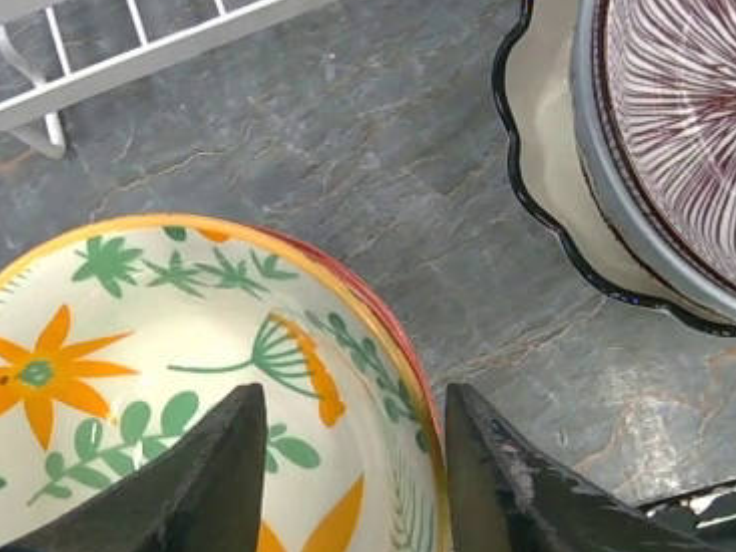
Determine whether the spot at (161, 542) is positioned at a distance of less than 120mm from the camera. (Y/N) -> Y
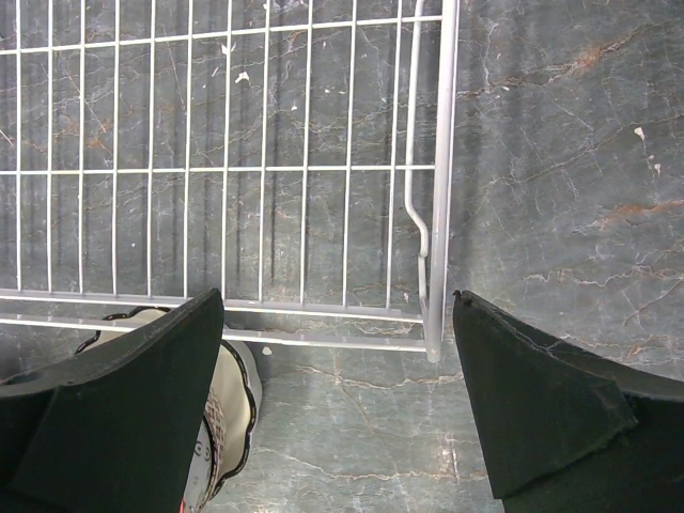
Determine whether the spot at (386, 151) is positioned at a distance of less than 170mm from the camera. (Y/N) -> N
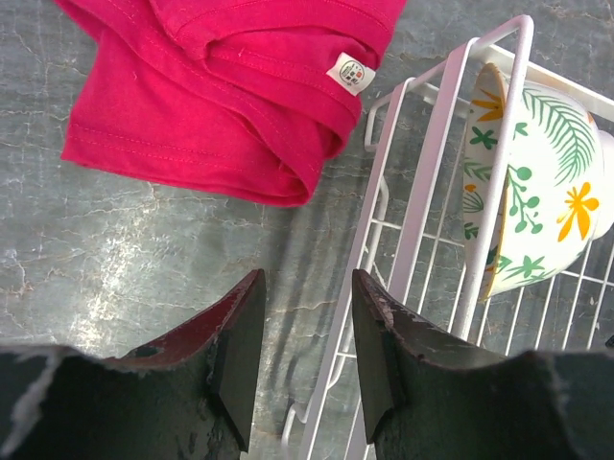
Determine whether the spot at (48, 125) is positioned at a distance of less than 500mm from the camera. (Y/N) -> Y
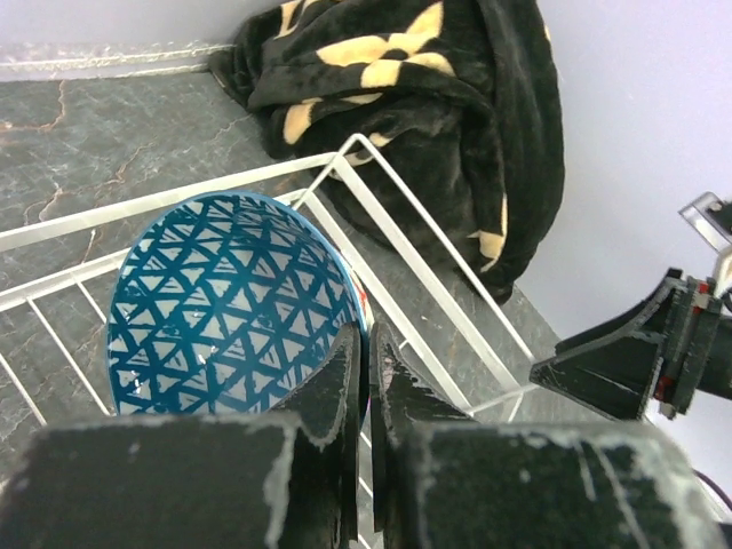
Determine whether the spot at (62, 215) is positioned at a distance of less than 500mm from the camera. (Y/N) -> Y
